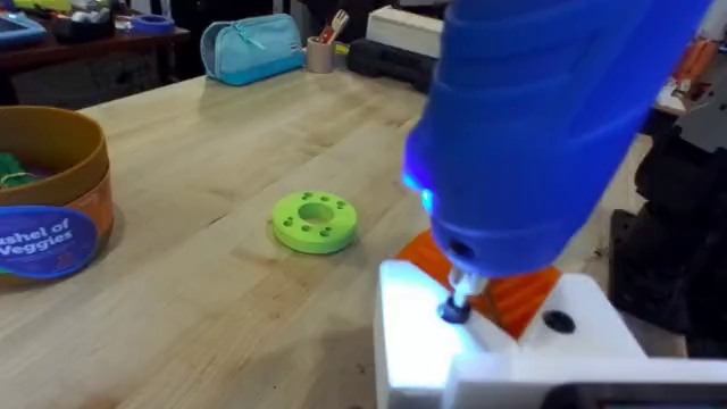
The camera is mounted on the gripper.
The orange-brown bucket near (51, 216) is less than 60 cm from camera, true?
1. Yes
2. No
1.
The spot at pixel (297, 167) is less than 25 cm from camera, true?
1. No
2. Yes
1.
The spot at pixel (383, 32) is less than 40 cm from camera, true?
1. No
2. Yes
1.
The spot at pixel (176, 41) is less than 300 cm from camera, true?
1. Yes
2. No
1.
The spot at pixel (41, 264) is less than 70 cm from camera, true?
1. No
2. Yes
2.
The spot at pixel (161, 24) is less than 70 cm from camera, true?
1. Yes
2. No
2.
